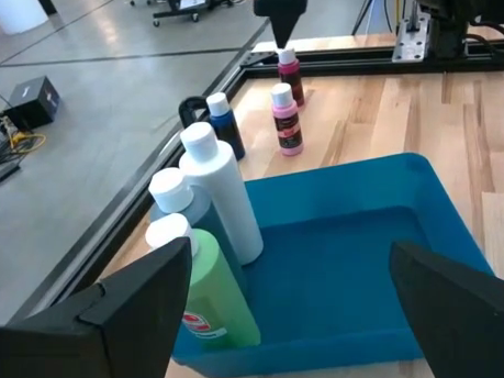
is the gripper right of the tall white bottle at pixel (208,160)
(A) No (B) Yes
(B)
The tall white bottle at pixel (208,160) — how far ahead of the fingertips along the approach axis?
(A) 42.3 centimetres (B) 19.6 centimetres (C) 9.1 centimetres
(B)
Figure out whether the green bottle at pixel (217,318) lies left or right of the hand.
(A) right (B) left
(B)
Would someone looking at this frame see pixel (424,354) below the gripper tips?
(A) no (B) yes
(B)
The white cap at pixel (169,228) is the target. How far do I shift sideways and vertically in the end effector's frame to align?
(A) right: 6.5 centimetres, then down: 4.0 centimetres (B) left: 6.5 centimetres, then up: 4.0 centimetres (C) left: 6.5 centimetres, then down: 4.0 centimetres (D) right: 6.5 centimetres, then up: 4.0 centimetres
(C)
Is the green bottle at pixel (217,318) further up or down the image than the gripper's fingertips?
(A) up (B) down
(B)
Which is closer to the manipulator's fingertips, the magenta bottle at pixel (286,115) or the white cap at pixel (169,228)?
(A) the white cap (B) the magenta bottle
(A)
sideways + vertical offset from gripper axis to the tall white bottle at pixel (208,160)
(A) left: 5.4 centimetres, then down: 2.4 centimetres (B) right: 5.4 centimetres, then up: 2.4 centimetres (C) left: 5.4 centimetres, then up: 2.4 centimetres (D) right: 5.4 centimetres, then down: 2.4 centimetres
(A)
